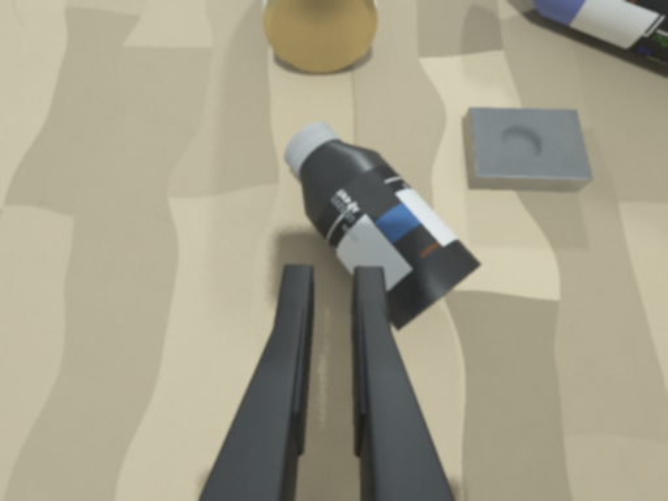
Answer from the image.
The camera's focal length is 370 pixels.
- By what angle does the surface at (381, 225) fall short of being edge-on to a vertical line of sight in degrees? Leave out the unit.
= 74
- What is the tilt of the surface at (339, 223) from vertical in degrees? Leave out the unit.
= 40
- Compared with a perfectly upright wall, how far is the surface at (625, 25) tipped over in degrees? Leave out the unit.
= 10
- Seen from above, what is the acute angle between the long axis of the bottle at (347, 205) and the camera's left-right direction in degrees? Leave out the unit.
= 54
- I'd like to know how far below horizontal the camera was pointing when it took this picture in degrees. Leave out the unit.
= 70
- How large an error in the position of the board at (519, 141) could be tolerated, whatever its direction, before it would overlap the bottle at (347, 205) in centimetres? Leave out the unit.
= 4
